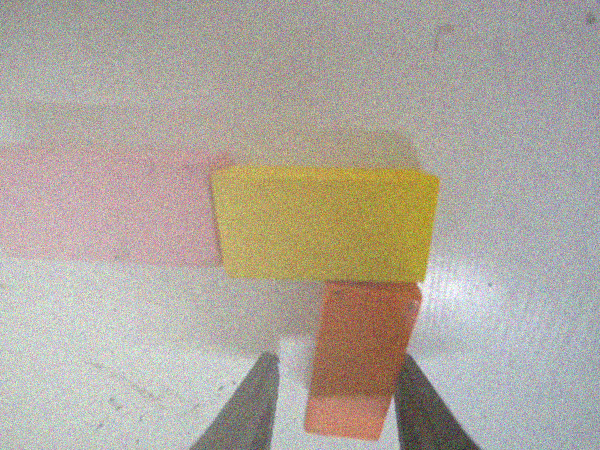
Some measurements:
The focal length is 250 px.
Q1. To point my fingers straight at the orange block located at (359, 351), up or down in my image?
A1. Head up to aim at the orange block located at (359, 351).

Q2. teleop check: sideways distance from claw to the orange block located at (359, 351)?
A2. For the orange block located at (359, 351): 0.7 centimeters right.

